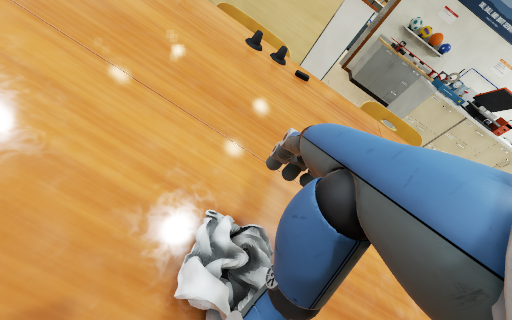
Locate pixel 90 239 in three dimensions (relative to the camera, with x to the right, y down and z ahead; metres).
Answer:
(-0.198, 0.095, 0.261)

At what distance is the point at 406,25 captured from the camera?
4456 millimetres

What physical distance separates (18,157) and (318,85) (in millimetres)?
1033

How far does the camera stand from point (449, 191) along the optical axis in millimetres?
70

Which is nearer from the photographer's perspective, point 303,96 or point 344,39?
point 303,96

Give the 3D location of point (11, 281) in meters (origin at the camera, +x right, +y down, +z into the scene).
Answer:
(-0.237, 0.118, 0.211)

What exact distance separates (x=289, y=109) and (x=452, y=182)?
0.687m

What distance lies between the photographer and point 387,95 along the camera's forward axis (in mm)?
4709

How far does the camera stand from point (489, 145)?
308.8 centimetres

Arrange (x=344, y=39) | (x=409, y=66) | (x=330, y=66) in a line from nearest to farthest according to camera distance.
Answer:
1. (x=344, y=39)
2. (x=330, y=66)
3. (x=409, y=66)

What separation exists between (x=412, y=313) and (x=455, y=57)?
20.095ft

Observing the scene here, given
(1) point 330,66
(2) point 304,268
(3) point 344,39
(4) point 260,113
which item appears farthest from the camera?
(1) point 330,66

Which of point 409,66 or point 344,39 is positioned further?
point 409,66

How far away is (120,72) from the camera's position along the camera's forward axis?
18.02 inches

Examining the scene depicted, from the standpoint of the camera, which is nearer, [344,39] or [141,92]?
[141,92]

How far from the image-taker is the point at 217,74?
0.647 m

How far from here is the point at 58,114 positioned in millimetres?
337

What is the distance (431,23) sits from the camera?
14.219 feet

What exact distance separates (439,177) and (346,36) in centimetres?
313.5

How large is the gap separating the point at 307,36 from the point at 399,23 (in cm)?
311.2

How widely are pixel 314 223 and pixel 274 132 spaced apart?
0.501 metres

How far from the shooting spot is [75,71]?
15.88 inches

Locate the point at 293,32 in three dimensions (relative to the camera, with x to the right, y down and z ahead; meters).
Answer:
(0.475, -1.616, 2.770)
